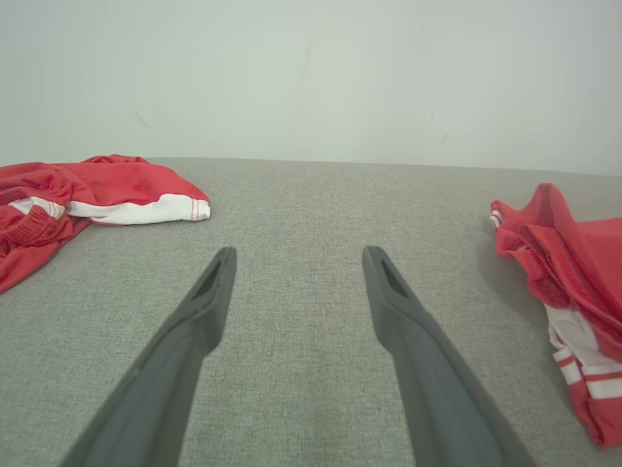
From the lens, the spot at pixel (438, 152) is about 63 cm away.
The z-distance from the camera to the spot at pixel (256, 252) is 26 cm.
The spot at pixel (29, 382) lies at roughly 17 cm from the camera.
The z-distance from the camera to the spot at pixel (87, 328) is 20 cm.
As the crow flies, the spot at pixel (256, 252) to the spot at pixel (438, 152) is 51 cm.
